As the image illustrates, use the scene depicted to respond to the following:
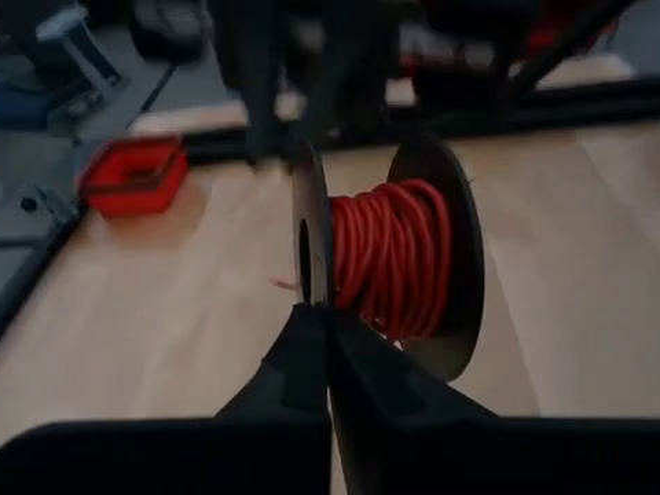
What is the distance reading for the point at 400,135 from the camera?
56.6cm

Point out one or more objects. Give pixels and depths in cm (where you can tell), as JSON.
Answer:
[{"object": "dark spool", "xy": [314, 219], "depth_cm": 11.7}, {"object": "red cord", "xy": [391, 255]}]

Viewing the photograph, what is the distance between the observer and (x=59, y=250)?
0.504 meters

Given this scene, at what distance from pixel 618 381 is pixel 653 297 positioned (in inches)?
3.45

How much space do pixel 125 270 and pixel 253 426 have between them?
0.481 m

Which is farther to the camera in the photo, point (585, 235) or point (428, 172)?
point (585, 235)

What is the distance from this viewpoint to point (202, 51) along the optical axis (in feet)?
0.756

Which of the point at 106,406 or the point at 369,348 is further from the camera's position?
the point at 106,406

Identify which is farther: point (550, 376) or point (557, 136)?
point (557, 136)

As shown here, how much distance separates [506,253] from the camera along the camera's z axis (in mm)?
415

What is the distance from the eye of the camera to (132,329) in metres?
0.403

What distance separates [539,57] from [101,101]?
1787mm

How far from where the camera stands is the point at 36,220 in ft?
6.378

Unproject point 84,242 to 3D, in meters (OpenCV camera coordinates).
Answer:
(-0.295, -0.006, 0.510)

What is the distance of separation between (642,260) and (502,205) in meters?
0.125

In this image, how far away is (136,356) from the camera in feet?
1.243

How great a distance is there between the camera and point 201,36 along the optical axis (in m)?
0.219

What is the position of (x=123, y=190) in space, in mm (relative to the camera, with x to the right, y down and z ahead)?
(-241, -67, 499)
